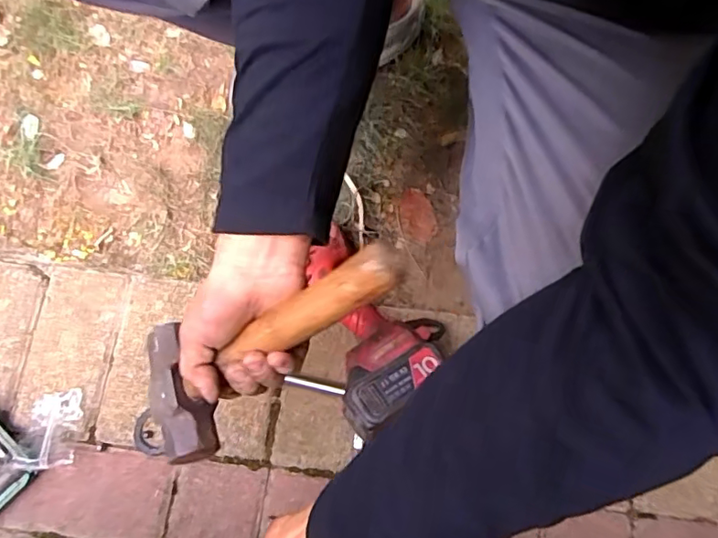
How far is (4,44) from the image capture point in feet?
2.585

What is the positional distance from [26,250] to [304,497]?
0.463 meters

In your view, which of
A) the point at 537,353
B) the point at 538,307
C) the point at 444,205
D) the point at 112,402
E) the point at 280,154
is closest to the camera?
the point at 537,353

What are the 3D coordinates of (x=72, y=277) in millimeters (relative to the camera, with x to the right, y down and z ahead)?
(-347, 11, 674)

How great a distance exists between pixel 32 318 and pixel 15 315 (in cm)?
1.9

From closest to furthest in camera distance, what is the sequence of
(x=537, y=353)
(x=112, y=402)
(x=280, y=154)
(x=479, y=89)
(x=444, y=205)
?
(x=537, y=353) → (x=280, y=154) → (x=479, y=89) → (x=112, y=402) → (x=444, y=205)

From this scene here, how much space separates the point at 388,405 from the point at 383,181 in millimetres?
307

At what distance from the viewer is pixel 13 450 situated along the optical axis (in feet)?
1.898

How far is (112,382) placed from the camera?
63.2cm

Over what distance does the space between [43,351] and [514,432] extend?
1.966 feet

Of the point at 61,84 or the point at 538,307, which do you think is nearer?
the point at 538,307

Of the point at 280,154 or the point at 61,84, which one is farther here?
the point at 61,84

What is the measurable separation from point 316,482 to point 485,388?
0.395m

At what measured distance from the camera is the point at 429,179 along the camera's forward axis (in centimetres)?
71.9

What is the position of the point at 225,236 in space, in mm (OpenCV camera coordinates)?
(-96, -23, 402)

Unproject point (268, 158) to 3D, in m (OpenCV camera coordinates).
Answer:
(-0.062, -0.075, 0.388)

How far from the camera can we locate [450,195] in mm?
715

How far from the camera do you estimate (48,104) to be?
75.8 centimetres

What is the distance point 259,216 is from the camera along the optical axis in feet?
1.279

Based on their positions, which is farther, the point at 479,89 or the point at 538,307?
the point at 479,89

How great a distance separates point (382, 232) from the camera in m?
0.706

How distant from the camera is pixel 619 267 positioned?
22.0cm

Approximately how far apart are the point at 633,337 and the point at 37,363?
0.646 meters
